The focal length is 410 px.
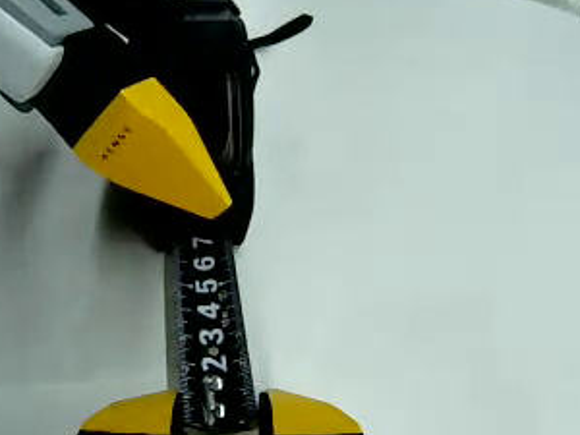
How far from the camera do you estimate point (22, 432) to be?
10.5 cm

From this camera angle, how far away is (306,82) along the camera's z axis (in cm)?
25.7

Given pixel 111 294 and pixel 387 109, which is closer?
pixel 111 294

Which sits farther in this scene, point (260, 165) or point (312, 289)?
point (260, 165)

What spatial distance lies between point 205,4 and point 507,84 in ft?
0.92

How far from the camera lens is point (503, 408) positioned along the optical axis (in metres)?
0.14

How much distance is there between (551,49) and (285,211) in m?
0.44

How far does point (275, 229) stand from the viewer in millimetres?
179

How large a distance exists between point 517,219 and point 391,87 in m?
0.12

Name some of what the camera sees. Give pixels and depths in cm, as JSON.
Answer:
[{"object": "case", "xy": [203, 134], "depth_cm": 13.1}, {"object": "numbered blade", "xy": [209, 321], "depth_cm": 12.7}]

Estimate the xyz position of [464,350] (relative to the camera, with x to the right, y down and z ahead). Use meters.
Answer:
(0.073, 0.055, 0.152)

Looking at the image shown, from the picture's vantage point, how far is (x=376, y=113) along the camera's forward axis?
0.799 feet

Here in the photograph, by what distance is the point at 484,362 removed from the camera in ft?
0.49

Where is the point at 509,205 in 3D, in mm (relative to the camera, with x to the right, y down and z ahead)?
(125, -5, 209)

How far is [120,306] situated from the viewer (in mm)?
144

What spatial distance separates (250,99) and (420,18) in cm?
32.1

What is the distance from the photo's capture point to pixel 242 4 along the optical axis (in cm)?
33.5

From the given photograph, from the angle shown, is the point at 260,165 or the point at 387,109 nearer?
the point at 260,165
